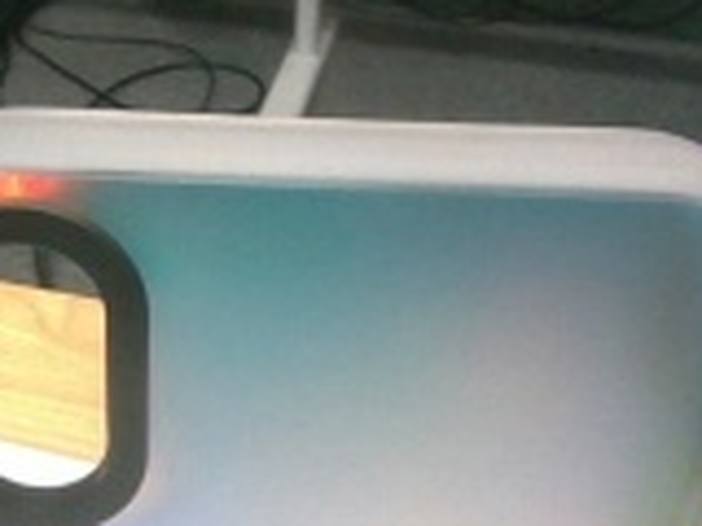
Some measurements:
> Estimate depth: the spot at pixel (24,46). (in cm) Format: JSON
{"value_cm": 172.8}
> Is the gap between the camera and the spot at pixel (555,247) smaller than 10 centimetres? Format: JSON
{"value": true}
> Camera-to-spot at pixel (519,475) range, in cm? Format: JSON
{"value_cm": 8.1}
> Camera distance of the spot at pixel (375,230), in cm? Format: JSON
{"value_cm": 6.9}
